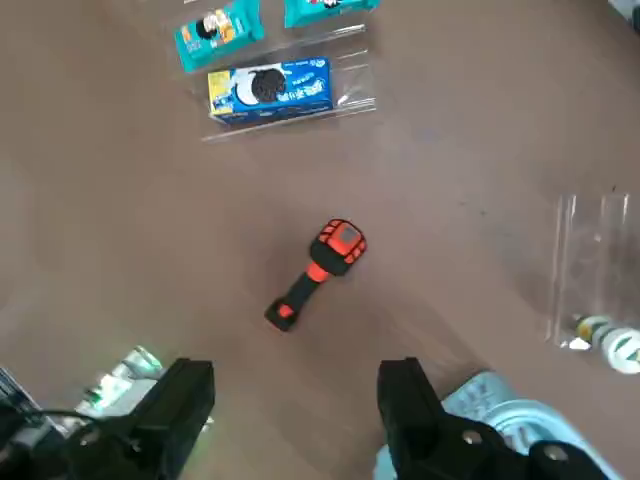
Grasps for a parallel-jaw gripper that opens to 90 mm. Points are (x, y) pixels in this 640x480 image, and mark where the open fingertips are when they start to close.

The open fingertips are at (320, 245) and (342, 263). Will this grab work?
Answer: No

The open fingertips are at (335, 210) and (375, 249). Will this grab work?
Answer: No

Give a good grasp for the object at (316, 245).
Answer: [[315, 229], [355, 269]]

